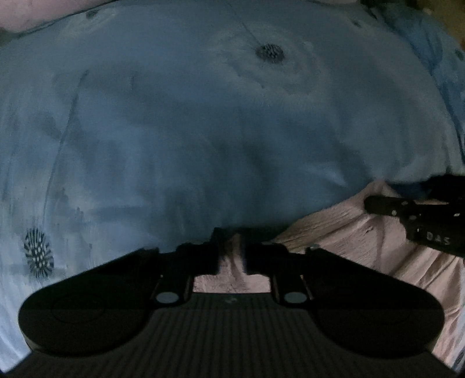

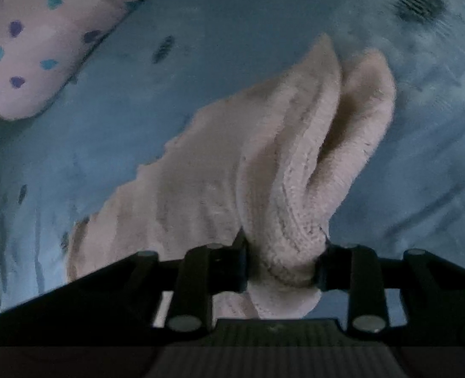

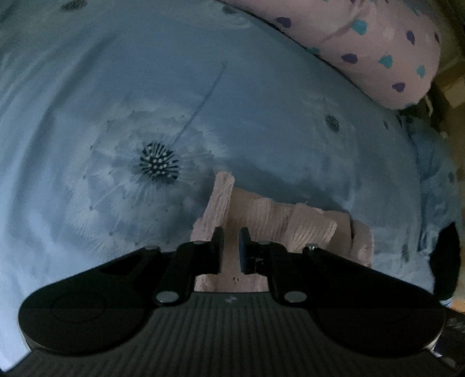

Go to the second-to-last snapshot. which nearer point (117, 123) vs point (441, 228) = Point (441, 228)
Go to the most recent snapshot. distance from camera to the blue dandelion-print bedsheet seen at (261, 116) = 12.6 inches
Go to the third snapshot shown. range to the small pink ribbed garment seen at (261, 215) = 10.0 inches
